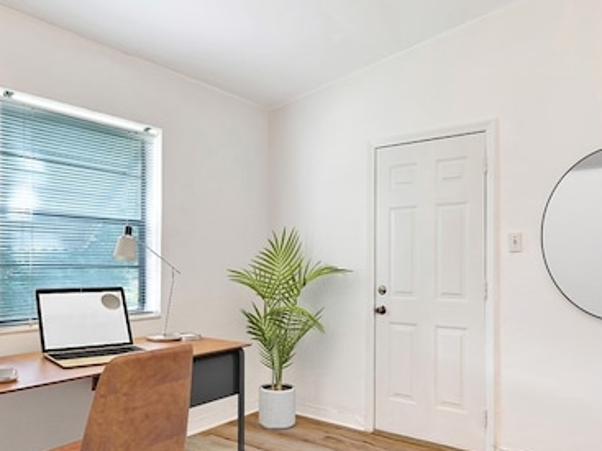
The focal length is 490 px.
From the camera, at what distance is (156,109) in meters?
3.42

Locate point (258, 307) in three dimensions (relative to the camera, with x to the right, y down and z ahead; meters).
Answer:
(-0.34, 0.68, 4.05)

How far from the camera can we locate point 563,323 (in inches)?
106

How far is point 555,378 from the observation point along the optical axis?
107 inches

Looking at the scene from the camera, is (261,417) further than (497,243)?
Yes

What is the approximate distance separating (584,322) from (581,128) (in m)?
1.09

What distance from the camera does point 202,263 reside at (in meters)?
3.65

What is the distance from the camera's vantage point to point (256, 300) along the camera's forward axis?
403 cm

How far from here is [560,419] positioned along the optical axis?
8.78ft

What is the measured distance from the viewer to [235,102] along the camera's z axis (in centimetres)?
399

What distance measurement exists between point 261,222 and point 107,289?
1570mm

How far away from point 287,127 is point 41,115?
6.05 feet

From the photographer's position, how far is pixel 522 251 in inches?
113

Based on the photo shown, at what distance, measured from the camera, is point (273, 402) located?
3562 mm

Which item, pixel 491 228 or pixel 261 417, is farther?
pixel 261 417

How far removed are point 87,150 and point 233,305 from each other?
4.98 feet

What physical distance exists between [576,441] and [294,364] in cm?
210

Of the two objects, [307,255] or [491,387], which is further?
[307,255]

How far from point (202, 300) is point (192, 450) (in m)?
1.01

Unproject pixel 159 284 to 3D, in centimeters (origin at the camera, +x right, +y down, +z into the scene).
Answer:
(-94, 41, 339)

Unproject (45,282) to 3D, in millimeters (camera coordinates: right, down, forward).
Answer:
(-1428, 332, 2874)
